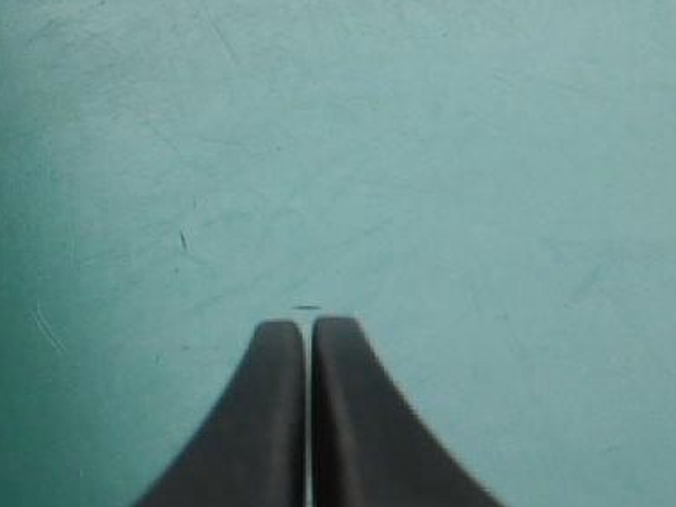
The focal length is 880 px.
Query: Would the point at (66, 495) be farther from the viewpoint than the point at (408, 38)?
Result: no
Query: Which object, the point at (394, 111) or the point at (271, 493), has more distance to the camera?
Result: point at (394, 111)
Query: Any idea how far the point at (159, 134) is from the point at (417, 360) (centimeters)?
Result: 13.2
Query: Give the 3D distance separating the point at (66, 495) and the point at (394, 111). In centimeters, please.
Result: 18.5
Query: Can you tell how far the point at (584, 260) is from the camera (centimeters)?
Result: 32.4
